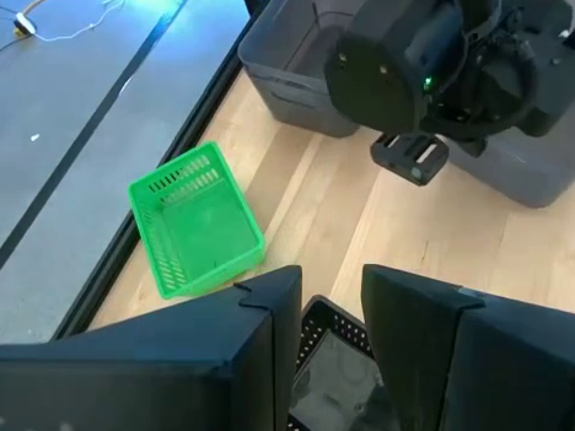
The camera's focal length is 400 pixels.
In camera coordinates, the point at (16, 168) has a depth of 182 cm.
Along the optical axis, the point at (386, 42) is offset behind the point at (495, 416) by 14 cm.
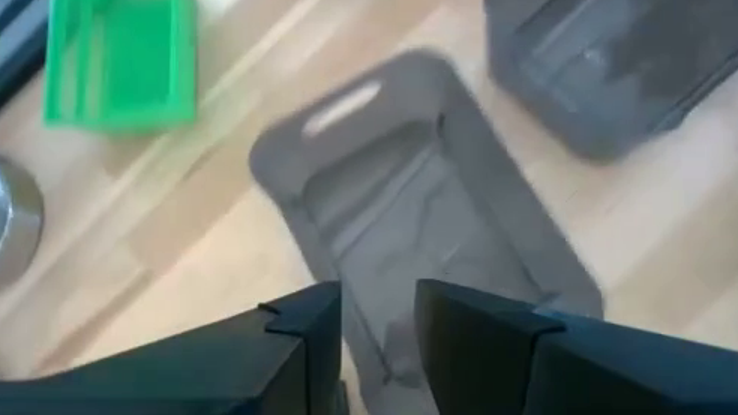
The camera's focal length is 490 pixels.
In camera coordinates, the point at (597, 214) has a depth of 34 cm.
